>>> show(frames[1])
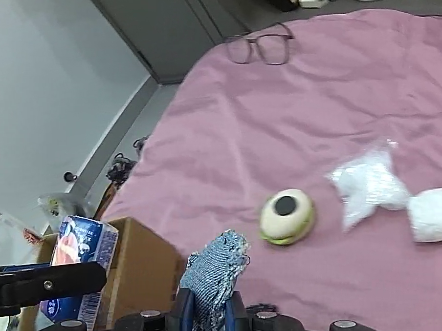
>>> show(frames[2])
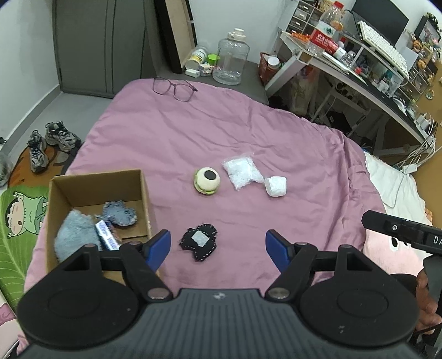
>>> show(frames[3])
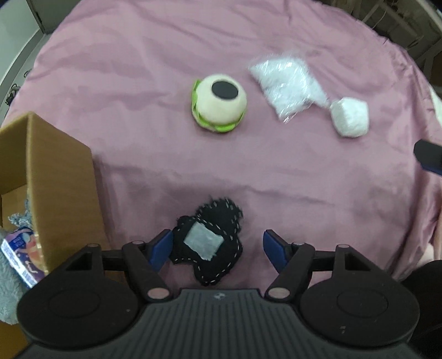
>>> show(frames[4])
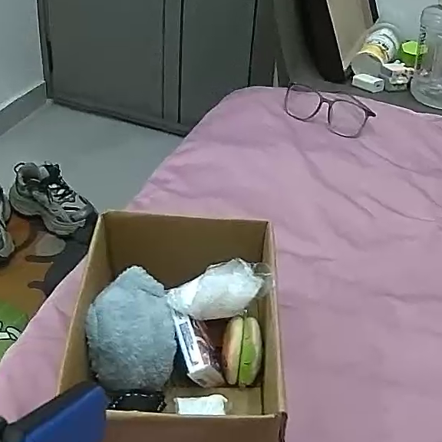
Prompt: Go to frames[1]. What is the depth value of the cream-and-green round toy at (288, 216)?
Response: Somewhere near 35.2 cm.

